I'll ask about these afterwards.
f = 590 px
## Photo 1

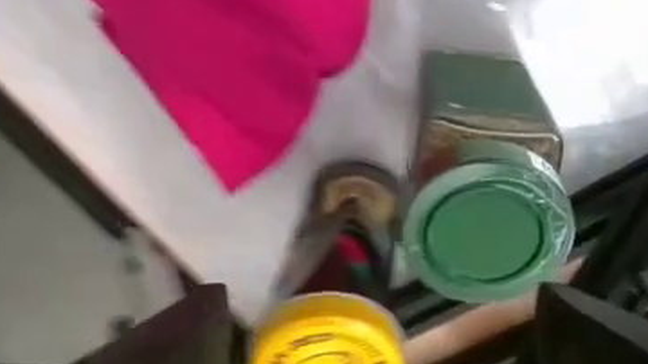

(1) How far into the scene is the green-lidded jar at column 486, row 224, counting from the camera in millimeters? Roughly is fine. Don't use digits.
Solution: one hundred fifty-one millimetres
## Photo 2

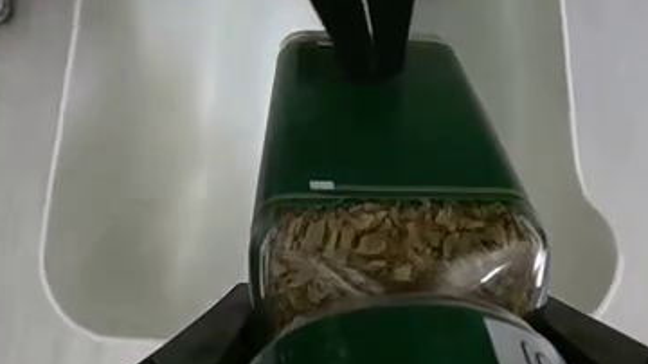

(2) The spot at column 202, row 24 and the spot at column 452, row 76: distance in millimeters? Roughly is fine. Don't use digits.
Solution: one hundred seventy-four millimetres
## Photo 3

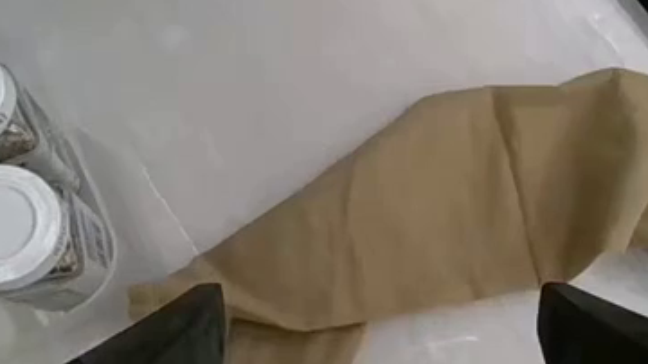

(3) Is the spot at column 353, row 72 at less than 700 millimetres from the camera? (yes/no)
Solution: yes
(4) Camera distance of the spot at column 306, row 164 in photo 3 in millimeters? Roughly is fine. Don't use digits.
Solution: three hundred forty-nine millimetres
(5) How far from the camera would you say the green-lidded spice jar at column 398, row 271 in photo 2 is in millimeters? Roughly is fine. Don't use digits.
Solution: seventy-two millimetres
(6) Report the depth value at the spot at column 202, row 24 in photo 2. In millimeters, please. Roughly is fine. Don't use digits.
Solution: two hundred fifty-seven millimetres
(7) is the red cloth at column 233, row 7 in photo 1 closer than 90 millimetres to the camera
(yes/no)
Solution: no
